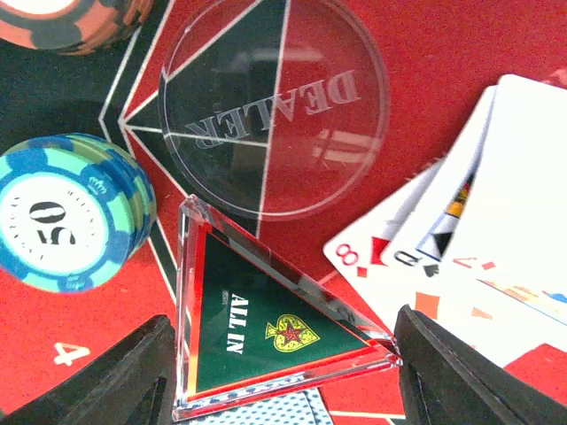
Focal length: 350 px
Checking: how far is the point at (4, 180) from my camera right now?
3.3 in
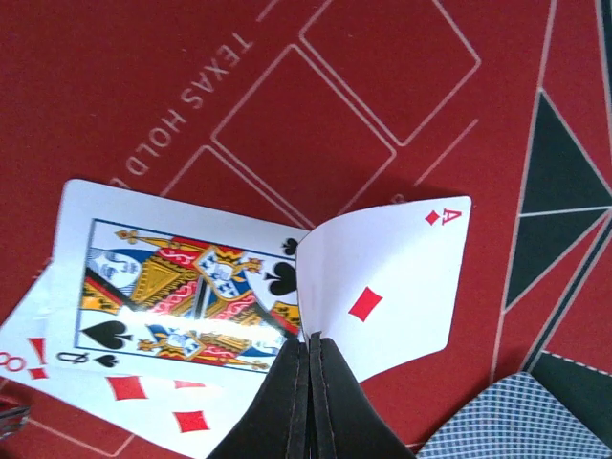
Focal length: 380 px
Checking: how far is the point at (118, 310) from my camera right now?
4.5 in
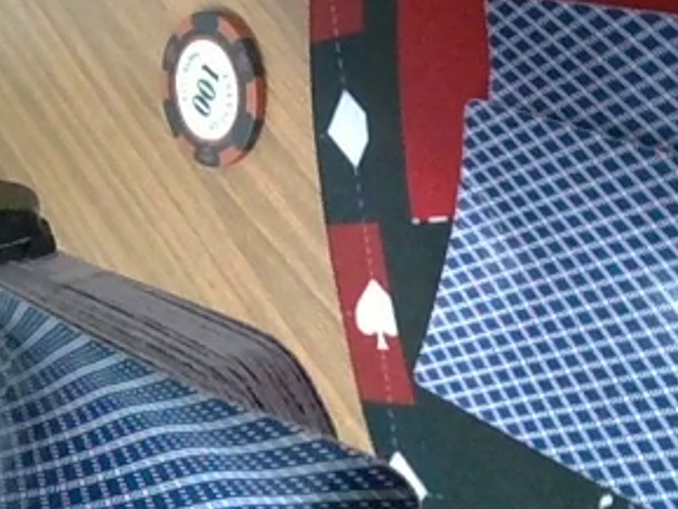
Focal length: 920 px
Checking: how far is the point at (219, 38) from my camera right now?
9.2 in
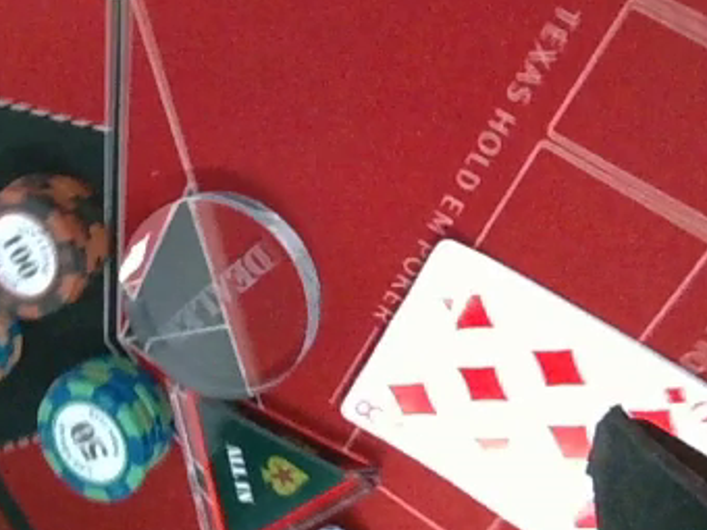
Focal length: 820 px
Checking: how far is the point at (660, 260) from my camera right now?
7.8 in
